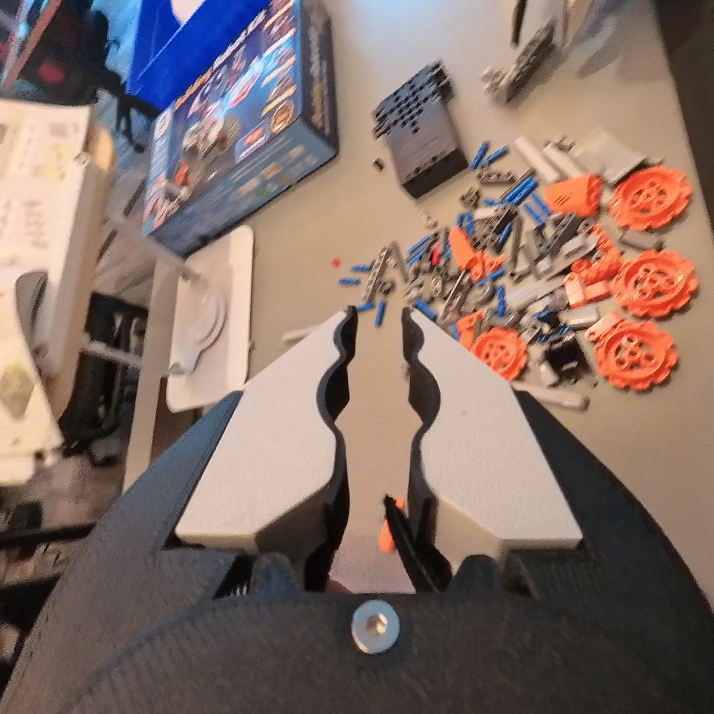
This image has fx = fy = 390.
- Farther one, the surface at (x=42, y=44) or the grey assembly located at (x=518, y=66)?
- the surface at (x=42, y=44)
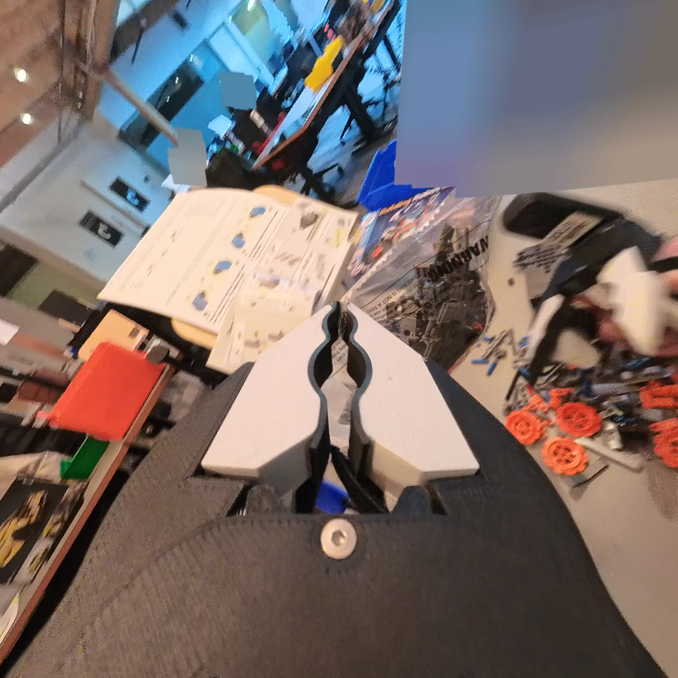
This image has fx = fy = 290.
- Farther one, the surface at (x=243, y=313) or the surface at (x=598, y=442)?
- the surface at (x=243, y=313)
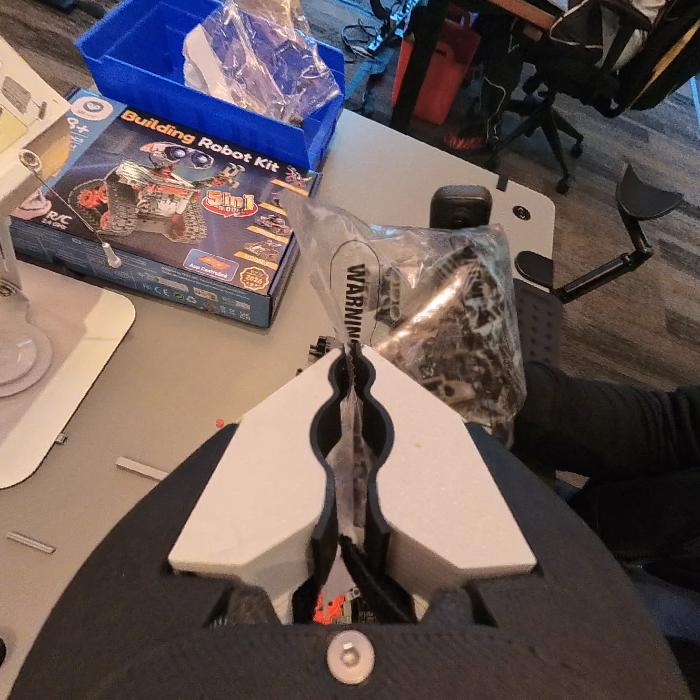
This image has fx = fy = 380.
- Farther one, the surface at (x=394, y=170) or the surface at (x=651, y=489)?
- the surface at (x=394, y=170)
